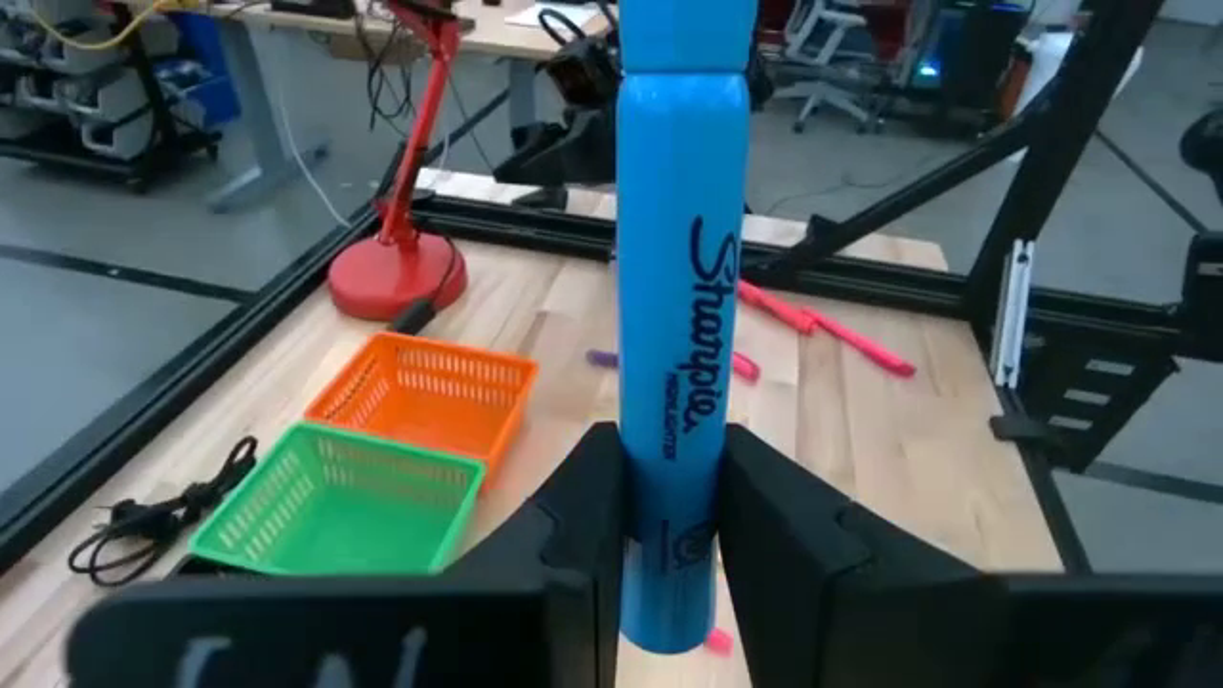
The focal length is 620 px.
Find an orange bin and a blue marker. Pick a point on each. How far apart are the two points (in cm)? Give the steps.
Orange bin: pixel (427, 392), depth ≈ 55.8 cm
Blue marker: pixel (681, 117), depth ≈ 7.3 cm
Offset across the image ≈ 19.0 cm
Depth offset = 55.8 - 7.3 = 48.5 cm
Straight-line distance = sqrt(offset across the image^2 + depth offset^2) = sqrt(19.0^2 + 48.5^2) = 52.1 cm
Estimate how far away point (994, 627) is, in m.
0.037
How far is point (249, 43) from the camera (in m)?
2.383
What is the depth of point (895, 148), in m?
3.458
